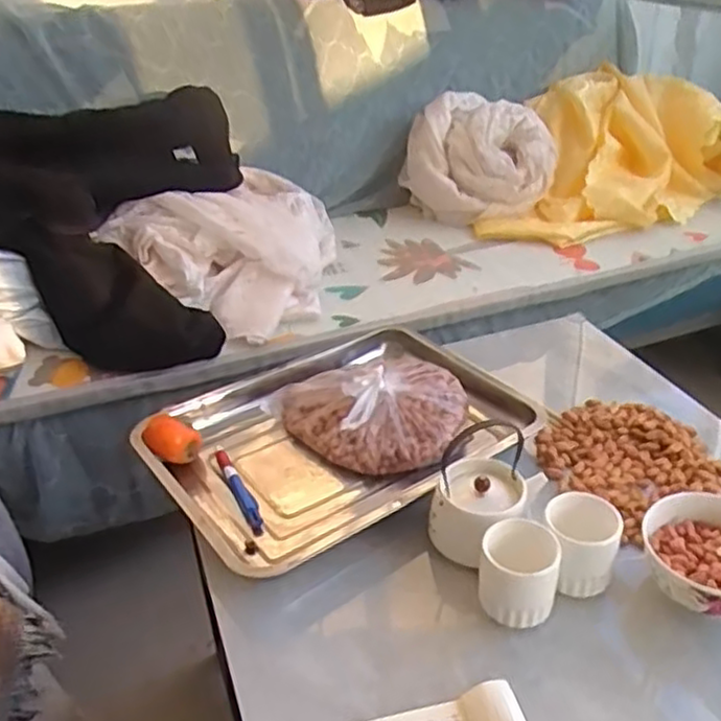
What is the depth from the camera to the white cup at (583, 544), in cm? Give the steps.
Edges: (583, 492), (583, 598)
Actual size parallel to the image plane ≈ 9.1 cm
Apparent size = 598 - 492 = 106 px
Focal length ≈ 730 px
Distance = focal length × actual size / apparent size = 730 × 9.1 / 106 = 62.7 cm
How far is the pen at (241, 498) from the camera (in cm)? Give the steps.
Edges: (218, 449), (263, 533)
Actual size parallel to the image plane ≈ 9.7 cm
Apparent size = √((263 - 218)² + (533 - 449)²) = 95 px
Distance = focal length × actual size / apparent size = 730 × 9.7 / 95 = 74.5 cm
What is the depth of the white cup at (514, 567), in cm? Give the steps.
Edges: (519, 517), (519, 629)
Actual size parallel to the image plane ≈ 9.4 cm
Apparent size = 629 - 517 = 112 px
Distance = focal length × actual size / apparent size = 730 × 9.4 / 112 = 61.3 cm
